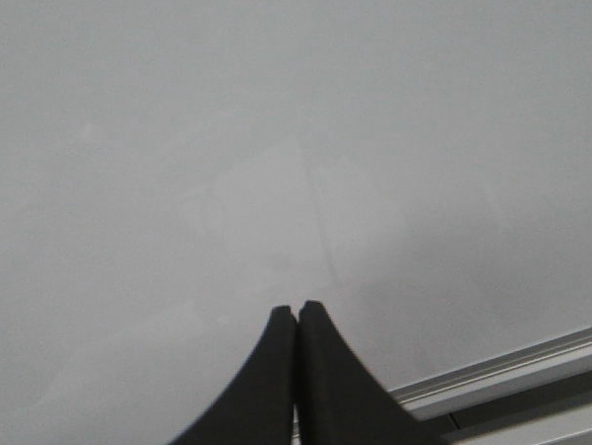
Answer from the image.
depth from camera for the spot at pixel (332, 352)
[inches] No need to be exact. Answer in JSON. Answer: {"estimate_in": 4}
depth from camera for the spot at pixel (292, 401)
[inches] No need to be exact. Answer in JSON. Answer: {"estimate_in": 3}
depth from camera for the spot at pixel (287, 361)
[inches] No need to be exact. Answer in JSON. Answer: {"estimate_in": 3}
depth from camera for the spot at pixel (230, 402)
[inches] No need to be exact. Answer in JSON. Answer: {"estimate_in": 3}
